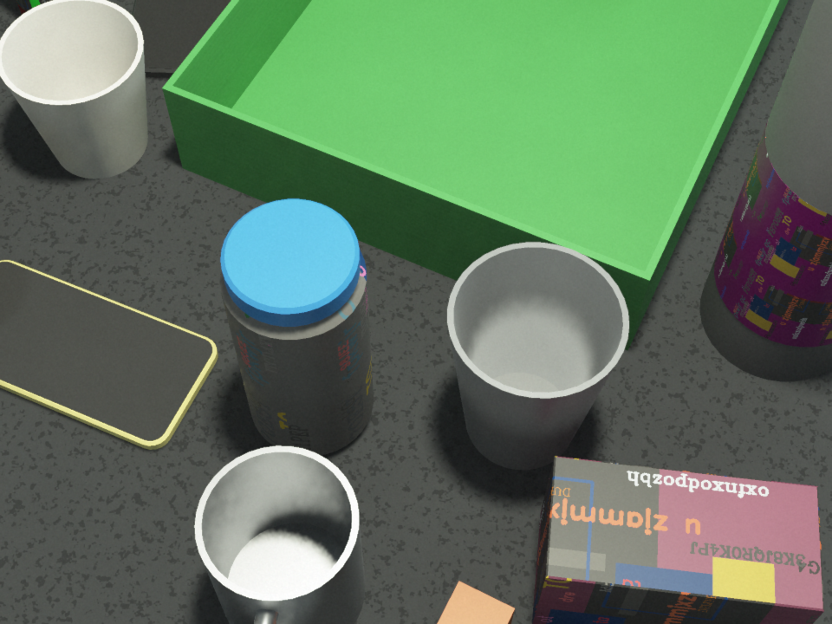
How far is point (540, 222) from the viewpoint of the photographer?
0.747m

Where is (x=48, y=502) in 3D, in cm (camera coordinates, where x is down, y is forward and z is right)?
(10.2, 65.4, -19.7)

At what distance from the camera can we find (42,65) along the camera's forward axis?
748 mm

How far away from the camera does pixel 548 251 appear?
0.609 meters

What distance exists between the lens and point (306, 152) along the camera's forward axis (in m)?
0.691

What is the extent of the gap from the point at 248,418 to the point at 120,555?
0.331 feet

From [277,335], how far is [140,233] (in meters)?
0.226

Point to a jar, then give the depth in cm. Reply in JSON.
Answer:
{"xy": [300, 323], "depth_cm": 54.8}

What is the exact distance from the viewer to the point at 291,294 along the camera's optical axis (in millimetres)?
543

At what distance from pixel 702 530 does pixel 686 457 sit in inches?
4.14

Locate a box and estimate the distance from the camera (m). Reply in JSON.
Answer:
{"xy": [675, 548], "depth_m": 0.563}

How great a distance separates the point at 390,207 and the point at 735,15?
309 millimetres

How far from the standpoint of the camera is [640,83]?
80.6cm

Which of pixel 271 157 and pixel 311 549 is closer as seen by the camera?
pixel 311 549

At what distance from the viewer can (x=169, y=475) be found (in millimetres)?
662

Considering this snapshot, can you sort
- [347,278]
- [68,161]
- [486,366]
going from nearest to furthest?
1. [347,278]
2. [486,366]
3. [68,161]

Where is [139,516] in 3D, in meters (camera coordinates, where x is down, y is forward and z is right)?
(0.109, 0.650, -0.147)

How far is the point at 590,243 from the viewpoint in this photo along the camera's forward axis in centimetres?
73.9

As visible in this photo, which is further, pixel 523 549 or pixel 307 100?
pixel 307 100
